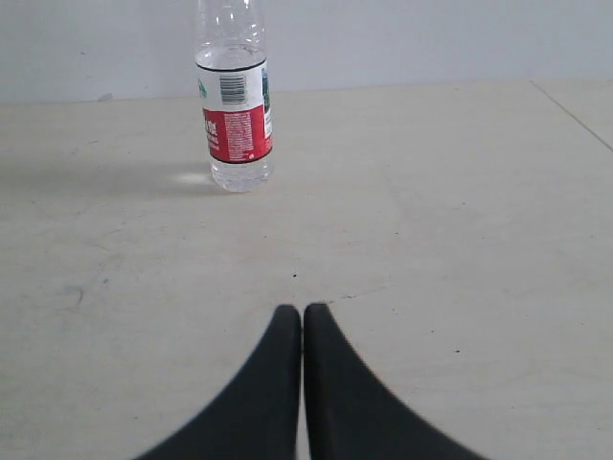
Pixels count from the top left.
1. Is it the case that point (493, 290) is closer to the camera than the bottle? Reply YES or NO.
YES.
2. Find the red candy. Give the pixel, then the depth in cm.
Red candy not visible.
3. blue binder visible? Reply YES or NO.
NO.
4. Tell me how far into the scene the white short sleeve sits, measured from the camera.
Not found.
5. Estimate the camera's range to point (393, 133).
About 56.4 centimeters.
